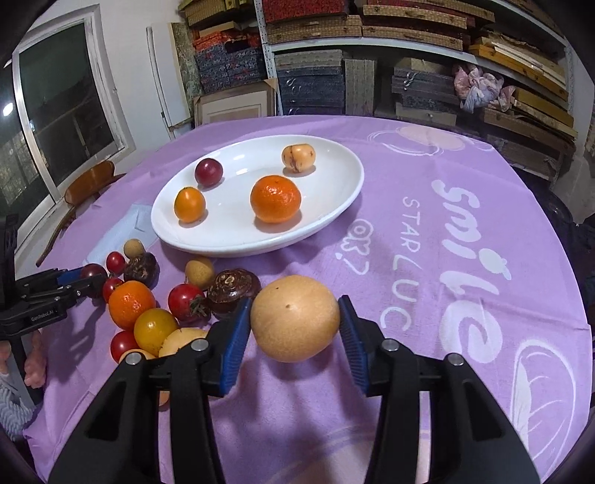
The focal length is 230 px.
How much farther away does the bench at <428, 231> sit than the tan round fruit at <295, 318> (inches)? Leave out the unit.
4.0

What depth does the camera see the point at <134, 307> at (inches)? Leave out the unit.
5.6

Which is the closer of the two, the point at <123, 165> or the point at <342, 204>?
point at <342, 204>

Determine whether the point at <339, 106> or the point at <268, 314> is closer to the camera.
point at <268, 314>

the point at <323, 174> further than 23 in from cam
(Y/N)
N

Quick one: depth of the point at <346, 373> (inches)? Leave out the unit.
5.0

Can you measure the tan round fruit at <295, 318> to the bench at <428, 231> (inches)? Leave out the unit.
7.0

